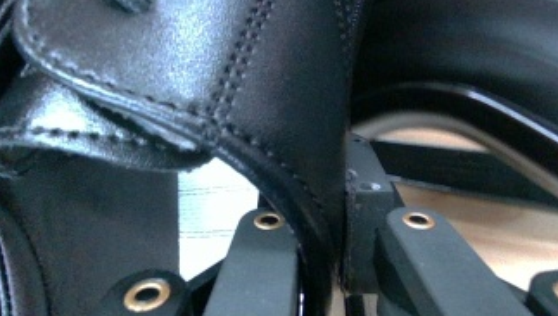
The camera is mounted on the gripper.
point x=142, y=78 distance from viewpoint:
0.06 m.
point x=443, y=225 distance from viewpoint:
0.07 m.
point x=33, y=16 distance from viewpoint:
0.06 m.
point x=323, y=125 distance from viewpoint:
0.08 m.
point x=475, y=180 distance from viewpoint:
0.22 m.
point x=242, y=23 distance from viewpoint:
0.07 m.
